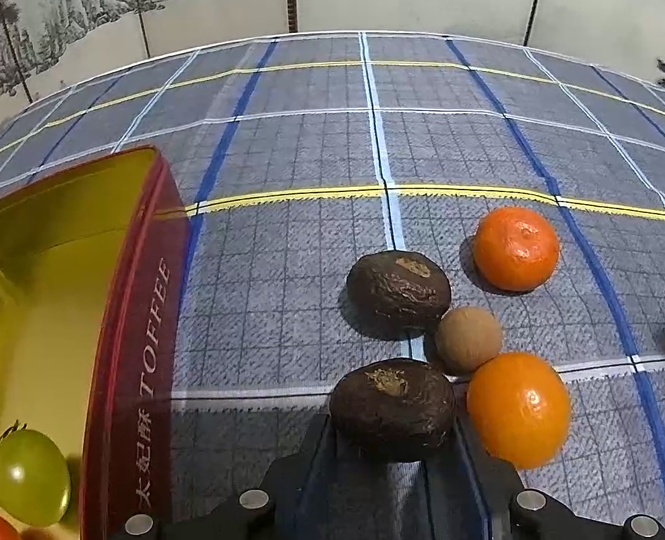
Between point (x=414, y=82) and point (x=268, y=438), what's closest to the camera? Answer in a sentence.
Between point (x=414, y=82) and point (x=268, y=438), the one more in the foreground is point (x=268, y=438).
At what distance from the camera does point (x=292, y=52) appear? Answer in a sentence.
As far as I can tell, point (x=292, y=52) is 0.379 m from the camera.
what depth is point (x=202, y=453) at
Answer in a sentence.
The range from the camera to point (x=202, y=453) is 0.125 m.
Which of point (x=437, y=281) and point (x=218, y=17) is the camera farther from? Answer in a sentence.
Of point (x=437, y=281) and point (x=218, y=17), the camera is farther from point (x=218, y=17).
depth of point (x=549, y=168)
Answer in a sentence.
Measured from the camera, point (x=549, y=168) is 0.223 m away.
What is the distance between point (x=268, y=438) and point (x=549, y=168), measured point to point? Answer in a sentence.
Measured point to point, point (x=268, y=438) and point (x=549, y=168) are 0.230 m apart.
how far is point (x=437, y=281) from point (x=202, y=453) in real life
Answer in a sentence.
The 3D distance between point (x=202, y=453) and point (x=437, y=281) comes to 0.107 m.
